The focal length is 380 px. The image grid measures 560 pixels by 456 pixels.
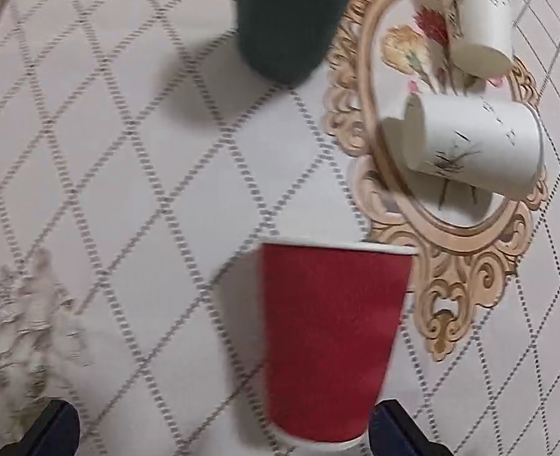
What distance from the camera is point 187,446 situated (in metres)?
0.22

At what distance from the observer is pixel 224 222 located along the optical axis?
0.24m

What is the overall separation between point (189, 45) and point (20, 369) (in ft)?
0.89

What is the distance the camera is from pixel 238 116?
0.26 meters

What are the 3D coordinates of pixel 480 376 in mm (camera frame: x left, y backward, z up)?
(-161, -252, -106)

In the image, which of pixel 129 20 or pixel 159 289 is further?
pixel 129 20

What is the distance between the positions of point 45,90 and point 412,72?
0.29m

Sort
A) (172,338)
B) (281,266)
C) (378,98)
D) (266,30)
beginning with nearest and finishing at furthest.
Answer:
(281,266)
(266,30)
(172,338)
(378,98)

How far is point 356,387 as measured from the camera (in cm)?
17.6

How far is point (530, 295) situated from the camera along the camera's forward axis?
0.878 feet

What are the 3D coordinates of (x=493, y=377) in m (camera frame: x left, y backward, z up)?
(-0.174, -0.254, -0.107)

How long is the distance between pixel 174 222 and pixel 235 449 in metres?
0.16

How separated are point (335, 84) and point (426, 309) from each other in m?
0.17

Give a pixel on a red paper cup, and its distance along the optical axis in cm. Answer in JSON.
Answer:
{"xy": [329, 342], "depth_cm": 17.2}

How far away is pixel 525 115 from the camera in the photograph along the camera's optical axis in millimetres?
213

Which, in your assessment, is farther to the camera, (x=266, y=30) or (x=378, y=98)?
(x=378, y=98)

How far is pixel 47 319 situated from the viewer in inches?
8.70

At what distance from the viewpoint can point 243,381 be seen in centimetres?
23.1
